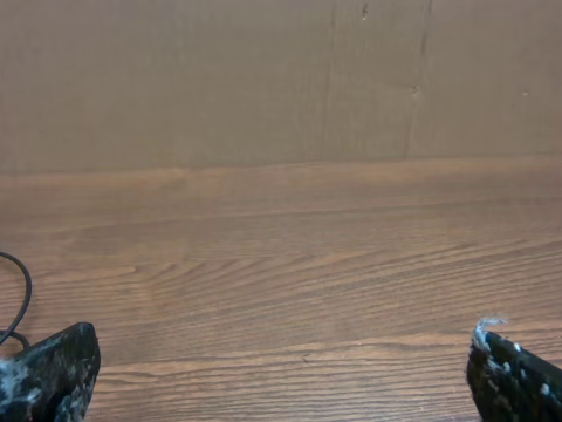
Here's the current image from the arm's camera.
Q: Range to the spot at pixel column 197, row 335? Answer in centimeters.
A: 31.2
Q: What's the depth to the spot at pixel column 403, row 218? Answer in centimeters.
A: 47.7
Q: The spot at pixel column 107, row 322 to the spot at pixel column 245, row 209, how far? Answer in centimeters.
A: 22.0
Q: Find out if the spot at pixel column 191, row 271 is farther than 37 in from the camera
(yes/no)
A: no
